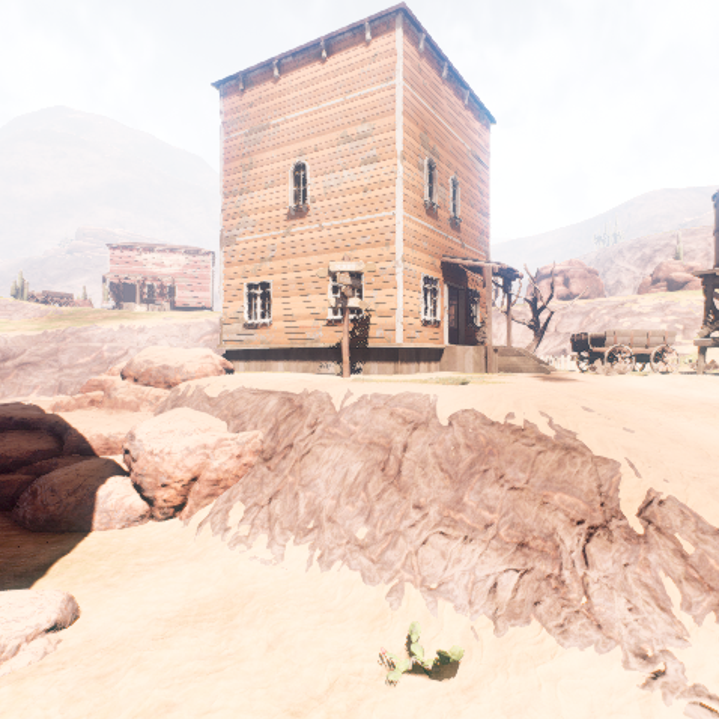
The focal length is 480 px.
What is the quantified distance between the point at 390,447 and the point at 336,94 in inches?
517

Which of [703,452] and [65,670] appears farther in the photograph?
[703,452]

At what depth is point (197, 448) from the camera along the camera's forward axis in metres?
8.96

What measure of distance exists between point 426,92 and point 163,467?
14.2 m

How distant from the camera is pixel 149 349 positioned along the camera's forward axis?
1419cm

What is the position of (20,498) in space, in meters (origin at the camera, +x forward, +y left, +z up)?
(9.57, 6.31, -2.59)

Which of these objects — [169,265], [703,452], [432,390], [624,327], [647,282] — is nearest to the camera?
[703,452]

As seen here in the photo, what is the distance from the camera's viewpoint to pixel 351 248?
15.6 meters

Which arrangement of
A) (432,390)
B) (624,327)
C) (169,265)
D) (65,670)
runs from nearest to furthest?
(65,670) → (432,390) → (624,327) → (169,265)

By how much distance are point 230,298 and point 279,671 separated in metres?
15.7

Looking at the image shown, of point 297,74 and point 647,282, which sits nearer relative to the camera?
point 297,74

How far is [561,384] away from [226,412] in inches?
330

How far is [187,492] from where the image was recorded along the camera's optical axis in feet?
29.1

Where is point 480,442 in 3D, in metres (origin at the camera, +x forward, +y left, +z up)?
(6.99, -1.80, -1.22)

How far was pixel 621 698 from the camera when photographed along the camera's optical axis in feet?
13.0

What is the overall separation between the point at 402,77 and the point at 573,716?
15.8 meters

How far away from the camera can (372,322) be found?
1518 centimetres

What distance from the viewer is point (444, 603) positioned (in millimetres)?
5400

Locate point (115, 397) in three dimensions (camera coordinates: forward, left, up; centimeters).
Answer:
(1260, 608, -94)

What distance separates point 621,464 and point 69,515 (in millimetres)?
8827

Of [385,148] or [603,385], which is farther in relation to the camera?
[385,148]

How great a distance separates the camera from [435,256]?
1660 cm

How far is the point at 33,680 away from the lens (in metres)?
4.72
